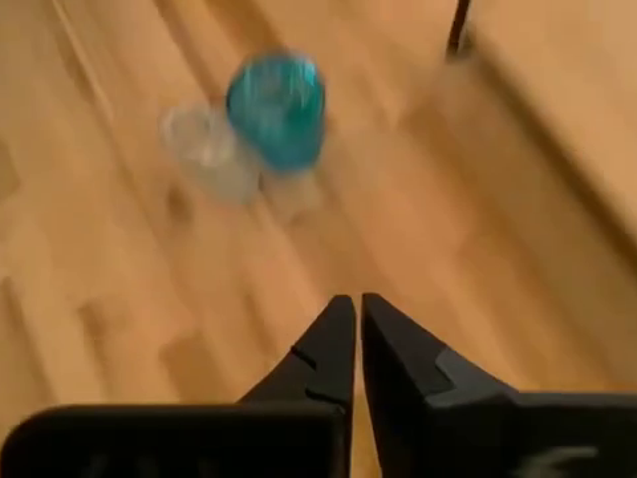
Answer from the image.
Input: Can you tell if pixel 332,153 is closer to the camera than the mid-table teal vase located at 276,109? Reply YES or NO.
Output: NO
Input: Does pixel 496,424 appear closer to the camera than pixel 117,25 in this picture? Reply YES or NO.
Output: YES
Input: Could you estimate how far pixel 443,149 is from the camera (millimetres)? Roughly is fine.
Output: Roughly 356 millimetres.
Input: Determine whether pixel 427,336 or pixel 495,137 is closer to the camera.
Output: Should be pixel 427,336.
